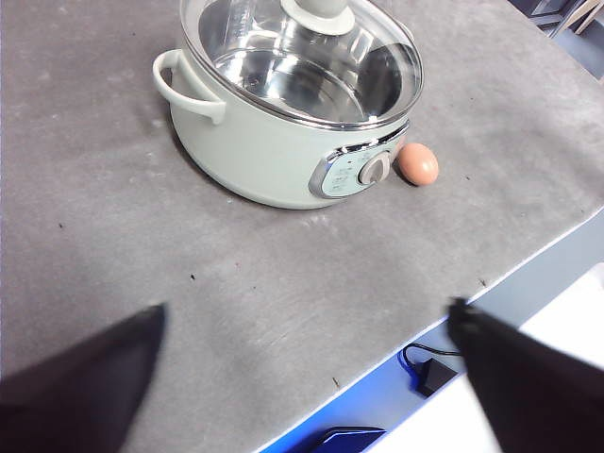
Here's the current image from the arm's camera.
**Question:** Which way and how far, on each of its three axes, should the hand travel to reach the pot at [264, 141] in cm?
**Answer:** left 3.8 centimetres, up 1.2 centimetres, forward 25.5 centimetres

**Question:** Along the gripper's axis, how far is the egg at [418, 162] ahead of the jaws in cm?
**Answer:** roughly 40.1 centimetres

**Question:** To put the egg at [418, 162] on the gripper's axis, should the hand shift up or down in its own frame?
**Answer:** down

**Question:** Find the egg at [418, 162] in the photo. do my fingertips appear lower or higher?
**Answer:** lower

